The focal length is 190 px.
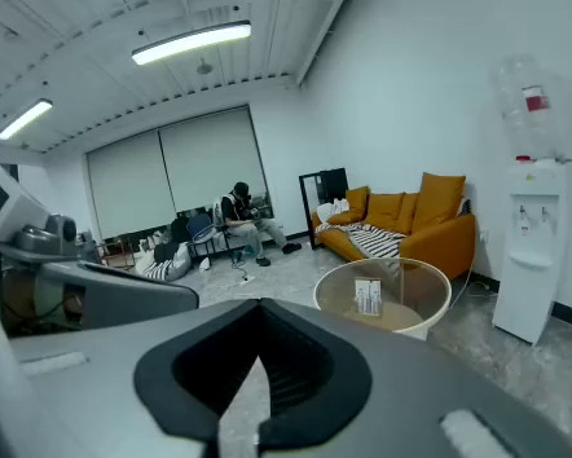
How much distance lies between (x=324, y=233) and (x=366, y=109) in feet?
4.612

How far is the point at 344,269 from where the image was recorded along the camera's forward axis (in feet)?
3.597

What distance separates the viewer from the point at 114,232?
2851mm

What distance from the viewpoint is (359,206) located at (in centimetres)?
218.4

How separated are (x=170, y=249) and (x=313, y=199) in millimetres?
2346

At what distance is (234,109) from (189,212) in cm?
198.8

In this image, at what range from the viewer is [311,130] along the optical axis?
2.983m

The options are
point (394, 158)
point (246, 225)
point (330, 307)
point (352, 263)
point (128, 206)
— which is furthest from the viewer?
point (128, 206)

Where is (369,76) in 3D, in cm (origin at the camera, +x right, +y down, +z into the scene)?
(84.6, -140.9, 148.2)

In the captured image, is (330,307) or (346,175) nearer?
(330,307)

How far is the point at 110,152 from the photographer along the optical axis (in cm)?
257.5

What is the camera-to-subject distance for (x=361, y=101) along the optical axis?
173.7 centimetres

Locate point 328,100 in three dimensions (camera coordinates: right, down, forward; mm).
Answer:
(627, -1752, 2343)

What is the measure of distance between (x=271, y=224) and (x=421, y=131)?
2.077 m

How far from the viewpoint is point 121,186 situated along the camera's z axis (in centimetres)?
274.2

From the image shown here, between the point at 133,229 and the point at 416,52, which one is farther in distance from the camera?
the point at 133,229

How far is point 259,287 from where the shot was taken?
1928mm

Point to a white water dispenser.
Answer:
(531, 252)
